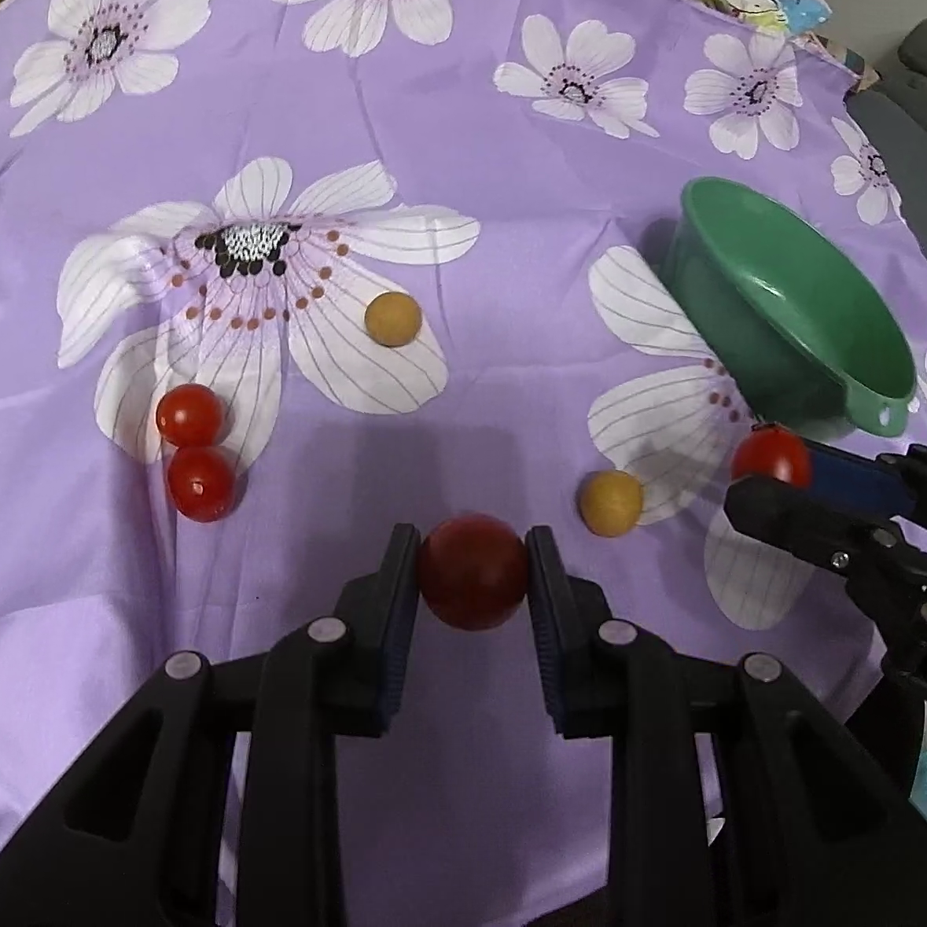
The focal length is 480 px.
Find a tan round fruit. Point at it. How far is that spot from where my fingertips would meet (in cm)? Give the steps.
Where the fingertips would meet: at (478, 544), depth ≈ 13.1 cm
Tan round fruit: at (610, 502), depth ≈ 18.3 cm
Ahead = object depth - fingertip depth = 18.3 - 13.1 = 5.2 cm
Right of the fingertips ≈ 5.2 cm
Down from the fingertips ≈ -0.2 cm
Distance = √(ahead² + right² + down²) = √(5.2² + 5.2² + (-0.2)²) = 7.4 cm
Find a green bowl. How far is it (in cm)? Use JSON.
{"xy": [759, 265], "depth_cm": 32.9}
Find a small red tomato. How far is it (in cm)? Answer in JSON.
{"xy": [200, 474], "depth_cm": 14.4}
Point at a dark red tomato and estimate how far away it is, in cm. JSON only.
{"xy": [470, 566], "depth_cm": 10.3}
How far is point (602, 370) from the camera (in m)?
0.243
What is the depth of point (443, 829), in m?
0.113
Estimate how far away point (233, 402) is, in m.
0.186
